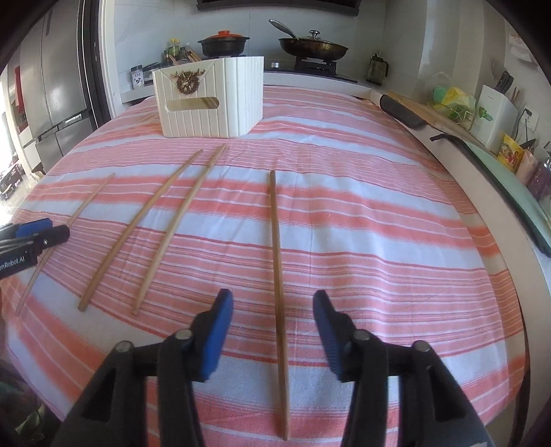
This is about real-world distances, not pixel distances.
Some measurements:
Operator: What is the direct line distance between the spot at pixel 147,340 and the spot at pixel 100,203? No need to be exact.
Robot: 19 centimetres.
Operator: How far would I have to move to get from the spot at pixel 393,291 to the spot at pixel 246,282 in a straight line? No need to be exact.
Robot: 11 centimetres.
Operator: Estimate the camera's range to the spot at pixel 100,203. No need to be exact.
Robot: 19 centimetres.
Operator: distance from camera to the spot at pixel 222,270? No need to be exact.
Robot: 14 centimetres.
